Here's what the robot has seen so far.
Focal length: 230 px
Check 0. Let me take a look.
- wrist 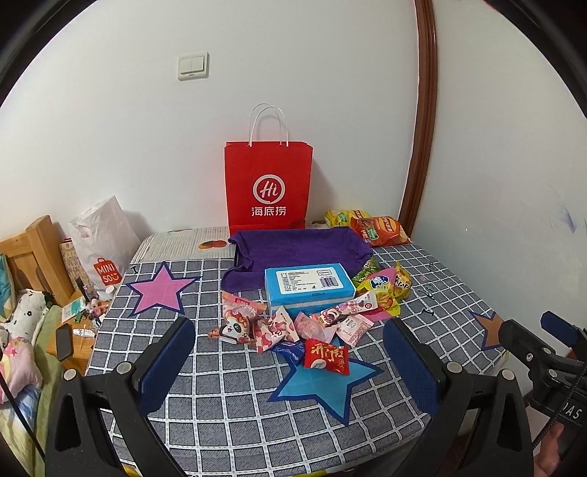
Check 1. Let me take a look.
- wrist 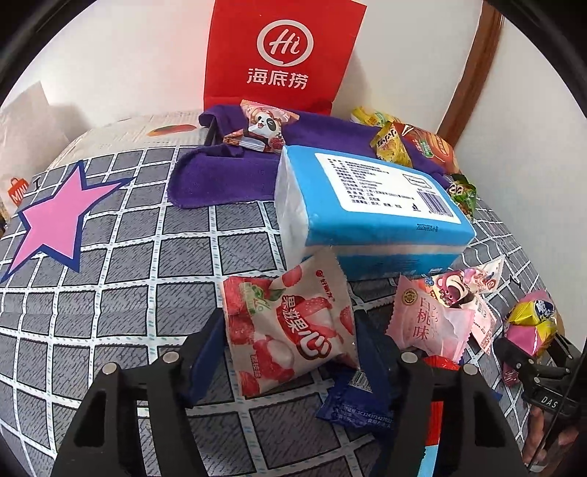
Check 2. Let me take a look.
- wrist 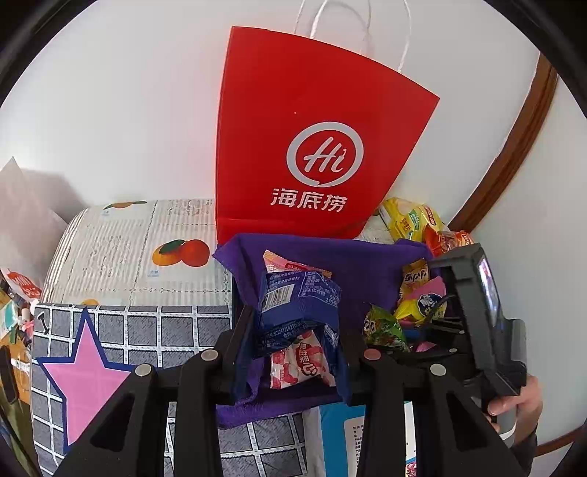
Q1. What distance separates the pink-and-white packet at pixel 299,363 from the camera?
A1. Around 0.204 m

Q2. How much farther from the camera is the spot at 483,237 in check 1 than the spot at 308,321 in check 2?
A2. 0.158 m

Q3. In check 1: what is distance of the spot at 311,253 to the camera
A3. Around 0.120 m

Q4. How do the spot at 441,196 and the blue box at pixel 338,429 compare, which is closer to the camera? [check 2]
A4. The blue box at pixel 338,429

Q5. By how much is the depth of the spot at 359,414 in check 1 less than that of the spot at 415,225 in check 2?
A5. 0.292 m

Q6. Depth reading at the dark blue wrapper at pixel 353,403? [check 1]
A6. Around 0.088 m

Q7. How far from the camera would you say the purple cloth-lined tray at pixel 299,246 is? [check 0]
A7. Around 0.621 m

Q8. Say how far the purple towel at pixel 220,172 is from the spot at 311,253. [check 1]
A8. Around 0.102 m

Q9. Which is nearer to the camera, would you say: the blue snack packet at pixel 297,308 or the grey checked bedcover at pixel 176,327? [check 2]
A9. The blue snack packet

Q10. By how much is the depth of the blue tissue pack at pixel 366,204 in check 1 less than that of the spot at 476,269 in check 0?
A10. 0.434 m

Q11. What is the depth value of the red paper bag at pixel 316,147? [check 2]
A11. Around 0.207 m

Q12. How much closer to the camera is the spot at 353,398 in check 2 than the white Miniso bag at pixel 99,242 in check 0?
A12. 0.412 m

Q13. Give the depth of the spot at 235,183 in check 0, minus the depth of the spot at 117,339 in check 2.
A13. 0.366 m

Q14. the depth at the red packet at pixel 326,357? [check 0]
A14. Around 0.299 m

